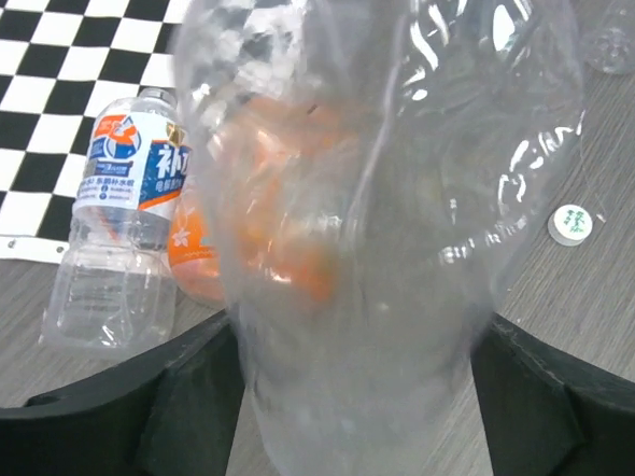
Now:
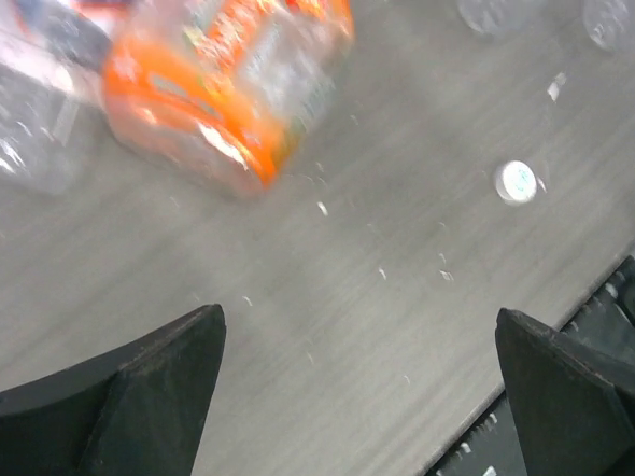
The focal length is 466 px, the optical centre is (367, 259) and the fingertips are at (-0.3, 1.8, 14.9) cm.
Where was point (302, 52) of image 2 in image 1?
[330, 183]
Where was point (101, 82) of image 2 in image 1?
[168, 257]
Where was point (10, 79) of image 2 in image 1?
[105, 278]
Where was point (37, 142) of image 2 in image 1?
[129, 320]
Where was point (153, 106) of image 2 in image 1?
[207, 262]
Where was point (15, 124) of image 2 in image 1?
[112, 311]
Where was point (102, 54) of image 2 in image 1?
[167, 235]
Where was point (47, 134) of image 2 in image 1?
[135, 312]
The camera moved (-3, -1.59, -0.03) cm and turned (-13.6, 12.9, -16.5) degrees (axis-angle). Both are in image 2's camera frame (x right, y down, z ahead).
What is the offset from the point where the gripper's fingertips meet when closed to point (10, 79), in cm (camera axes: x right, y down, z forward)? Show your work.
In image 1: (105, 278)
Lens distortion: small
Corrected for the turn = (105, 278) rotated by (13.6, -12.9, 16.5) degrees = (-46, 49)
Disparity in x = -46 - 10 = -56 px
Pixels from centre = -46 - 367 = -413 px
Depth = (focal length · move right - pixels from centre · move ahead) / disparity = (466 · (-3) - (-413) · (-0.03)) / (-56) = (-1398 - 12.39) / (-56) = -1410.39 / (-56) = 25.2 cm
Right of the camera ≈ -19.6 cm
Down from the camera ≈ -9.9 cm
From the fingertips = (right, down, depth) - fingertips = (-19.6, -9.9, 25.2) - (-0.3, 1.8, 14.9) = (-19.3, -11.7, 10.3) cm
If I closed now, would that point be between the fingertips? no
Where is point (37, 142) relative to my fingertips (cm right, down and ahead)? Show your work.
In image 1: (129, 320)
Lens distortion: small
Corrected for the turn = (129, 320) rotated by (13.6, -12.9, 16.5) degrees = (-20, 111)
Disparity in x = -20 - 37 = -57 px
Pixels from centre = -20 - 367 = -387 px
Depth = (focal length · move right - pixels from centre · move ahead) / disparity = (466 · (-3) - (-387) · (-0.03)) / (-57) = (-1398 - 11.61) / (-57) = -1409.61 / (-57) = 24.7 cm
Right of the camera ≈ -17.7 cm
Down from the camera ≈ -6.3 cm
From the fingertips = (right, down, depth) - fingertips = (-17.7, -6.3, 24.7) - (-0.3, 1.8, 14.9) = (-17.4, -8.1, 9.8) cm
If I closed now, would that point be between the fingertips? no
